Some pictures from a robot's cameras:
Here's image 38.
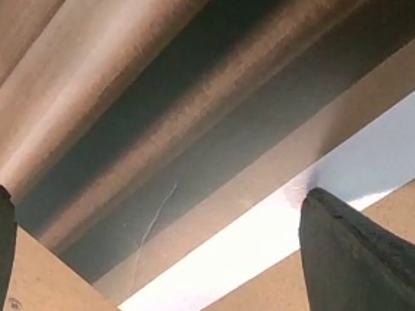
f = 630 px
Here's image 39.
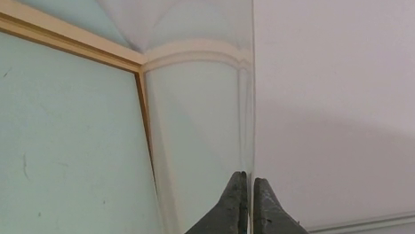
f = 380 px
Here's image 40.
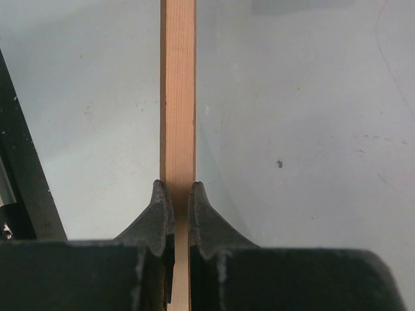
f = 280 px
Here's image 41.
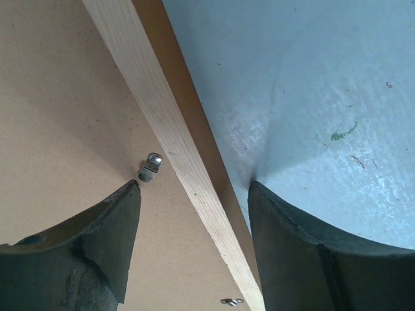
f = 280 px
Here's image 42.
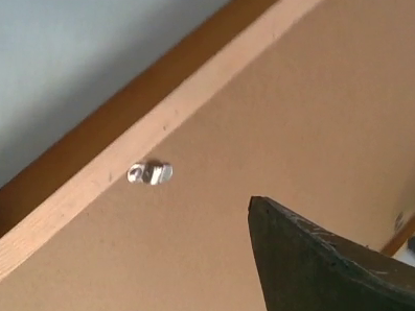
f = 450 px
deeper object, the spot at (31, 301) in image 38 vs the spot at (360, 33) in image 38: the spot at (31, 301) in image 38
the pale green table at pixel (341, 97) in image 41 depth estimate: 4.2 inches
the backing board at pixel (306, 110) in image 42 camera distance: 9.6 inches
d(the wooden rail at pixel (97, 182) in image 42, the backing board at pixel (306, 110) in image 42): 5.2 inches
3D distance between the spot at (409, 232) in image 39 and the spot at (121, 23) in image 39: 37.7 inches
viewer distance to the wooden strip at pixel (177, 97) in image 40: 4.9 inches
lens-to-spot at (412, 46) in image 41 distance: 3.6 inches
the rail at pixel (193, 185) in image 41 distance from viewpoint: 5.0 inches
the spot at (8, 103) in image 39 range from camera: 12.4 inches
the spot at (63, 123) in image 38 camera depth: 6.5 inches
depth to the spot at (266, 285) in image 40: 1.2 inches
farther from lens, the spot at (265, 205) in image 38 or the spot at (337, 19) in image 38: the spot at (265, 205) in image 38
